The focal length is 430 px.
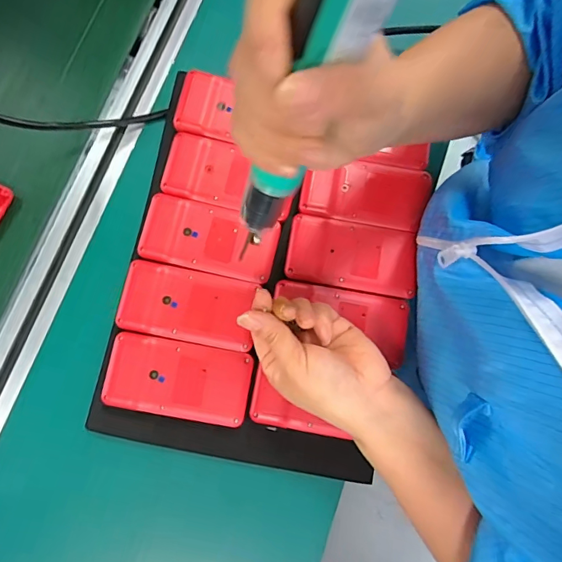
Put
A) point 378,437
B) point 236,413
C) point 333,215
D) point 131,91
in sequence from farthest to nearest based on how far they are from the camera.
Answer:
point 131,91, point 333,215, point 236,413, point 378,437

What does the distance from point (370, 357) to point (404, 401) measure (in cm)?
3.9

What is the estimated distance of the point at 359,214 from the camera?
1.311 ft

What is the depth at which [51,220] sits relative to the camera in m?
0.42

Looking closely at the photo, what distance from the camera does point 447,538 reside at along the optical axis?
30.8 centimetres

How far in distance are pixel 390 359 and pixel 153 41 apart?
0.42 metres

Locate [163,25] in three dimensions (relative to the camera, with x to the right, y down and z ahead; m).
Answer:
(-0.133, -0.289, 0.481)

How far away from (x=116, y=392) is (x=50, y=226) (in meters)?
0.18

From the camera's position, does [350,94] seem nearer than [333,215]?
Yes

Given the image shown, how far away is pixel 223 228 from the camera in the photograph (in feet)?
1.27

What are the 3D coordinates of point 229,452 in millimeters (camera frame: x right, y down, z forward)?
(-44, 148, 367)

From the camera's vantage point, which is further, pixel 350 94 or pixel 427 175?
pixel 427 175

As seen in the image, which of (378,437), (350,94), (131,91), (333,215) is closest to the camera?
(350,94)

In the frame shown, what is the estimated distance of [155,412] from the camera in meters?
0.36

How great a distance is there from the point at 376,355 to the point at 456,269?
0.270ft

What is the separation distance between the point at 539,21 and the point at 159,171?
13.87 inches

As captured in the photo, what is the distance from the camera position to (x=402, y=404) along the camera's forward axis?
29.9 cm

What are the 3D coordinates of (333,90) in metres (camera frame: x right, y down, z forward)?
(0.020, -0.074, 0.165)

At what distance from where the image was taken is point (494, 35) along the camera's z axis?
0.896ft

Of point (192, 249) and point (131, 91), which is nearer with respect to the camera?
point (192, 249)

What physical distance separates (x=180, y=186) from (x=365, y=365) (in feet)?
0.76

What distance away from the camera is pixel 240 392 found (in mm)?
362

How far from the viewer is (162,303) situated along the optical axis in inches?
14.65
